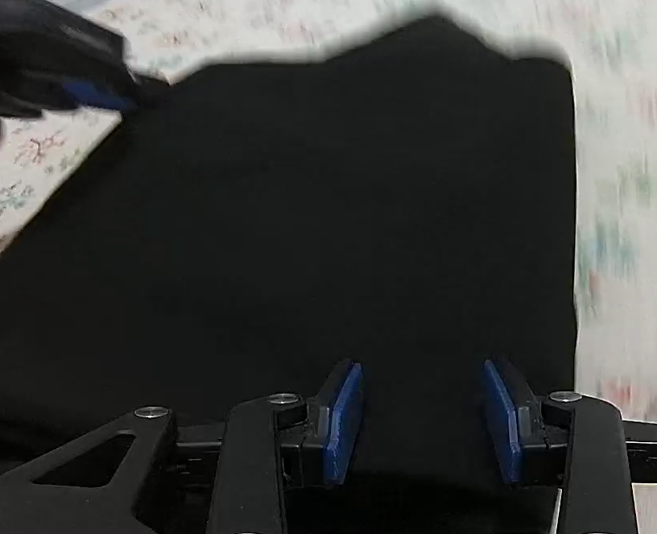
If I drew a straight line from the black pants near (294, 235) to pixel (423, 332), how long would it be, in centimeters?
6.1 cm

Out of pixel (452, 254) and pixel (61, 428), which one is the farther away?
Pixel (452, 254)

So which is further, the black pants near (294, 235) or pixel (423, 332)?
The black pants near (294, 235)

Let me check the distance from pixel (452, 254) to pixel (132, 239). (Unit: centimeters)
11.6 cm

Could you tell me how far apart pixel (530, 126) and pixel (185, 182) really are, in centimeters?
13.8 cm

